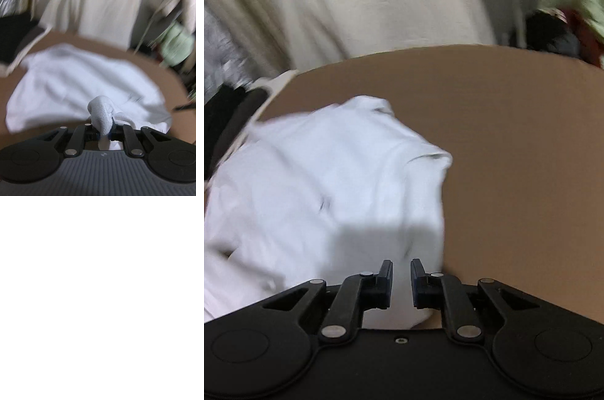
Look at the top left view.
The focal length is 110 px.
Input: Which is at a greater distance from the camera, the spot at [35, 49] or the white curtain at [101, 18]?
Output: The white curtain at [101, 18].
Input: The spot at [106, 30] nearer to the lens than the spot at [55, 117]?
Output: No.
Input: Would you say the spot at [96, 53] sits under 40 cm away from the camera?
Output: No.
Input: Distance to the spot at [122, 3] exceeds distance to the spot at [25, 127] by how much, in centimetres?
Output: 35.4 cm.
Input: How far back from the lens is the spot at [173, 38], in centimetres?
Output: 84.9 cm.
